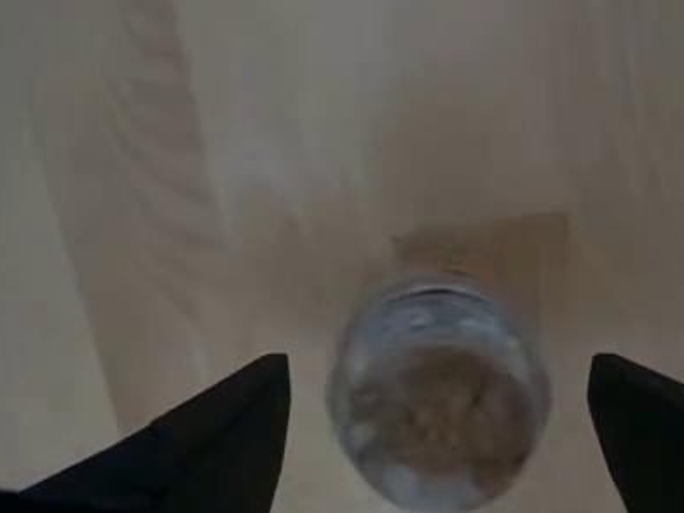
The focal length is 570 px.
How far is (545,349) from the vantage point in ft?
0.461

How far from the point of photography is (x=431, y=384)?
8.1 cm

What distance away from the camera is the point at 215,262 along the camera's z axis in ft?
0.490

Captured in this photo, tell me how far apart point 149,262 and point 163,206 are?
0.015 metres

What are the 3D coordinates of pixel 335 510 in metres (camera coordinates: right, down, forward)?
(-0.002, 0.072, 0.158)

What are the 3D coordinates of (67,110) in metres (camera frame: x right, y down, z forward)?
(-0.068, -0.036, 0.148)

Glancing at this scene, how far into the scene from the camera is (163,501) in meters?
0.059

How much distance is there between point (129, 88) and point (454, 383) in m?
0.110

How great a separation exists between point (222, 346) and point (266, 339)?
0.012 meters

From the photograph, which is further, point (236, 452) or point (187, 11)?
point (187, 11)

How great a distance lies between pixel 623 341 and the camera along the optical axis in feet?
0.450

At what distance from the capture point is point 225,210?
14.6 cm

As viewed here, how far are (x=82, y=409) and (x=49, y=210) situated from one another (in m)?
0.056

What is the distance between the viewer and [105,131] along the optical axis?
0.147 metres

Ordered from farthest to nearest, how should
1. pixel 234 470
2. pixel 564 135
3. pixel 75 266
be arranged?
pixel 75 266, pixel 564 135, pixel 234 470

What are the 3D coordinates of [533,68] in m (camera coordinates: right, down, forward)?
(0.044, -0.043, 0.129)

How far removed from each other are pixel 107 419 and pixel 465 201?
11.6 centimetres

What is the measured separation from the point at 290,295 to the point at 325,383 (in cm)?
2.5

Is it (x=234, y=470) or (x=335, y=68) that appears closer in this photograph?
(x=234, y=470)

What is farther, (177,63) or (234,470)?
(177,63)

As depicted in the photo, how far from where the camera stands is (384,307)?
9.7 cm

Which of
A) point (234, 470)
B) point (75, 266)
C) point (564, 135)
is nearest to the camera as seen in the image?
point (234, 470)

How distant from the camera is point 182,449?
6.8 cm
